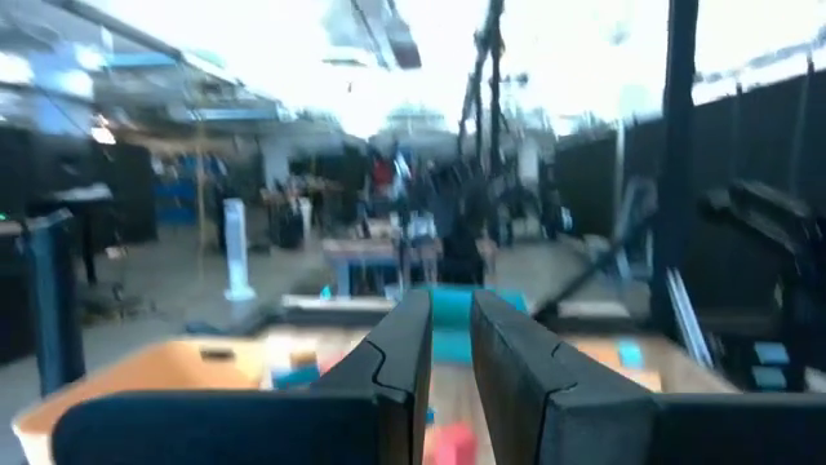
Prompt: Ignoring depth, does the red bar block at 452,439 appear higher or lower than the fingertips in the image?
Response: Lower.

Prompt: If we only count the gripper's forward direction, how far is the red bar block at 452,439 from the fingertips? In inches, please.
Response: Roughly 8.8 inches.

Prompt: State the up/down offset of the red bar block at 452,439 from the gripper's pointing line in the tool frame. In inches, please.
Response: Down by 10.9 inches.

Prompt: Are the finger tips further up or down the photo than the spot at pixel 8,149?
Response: Down.

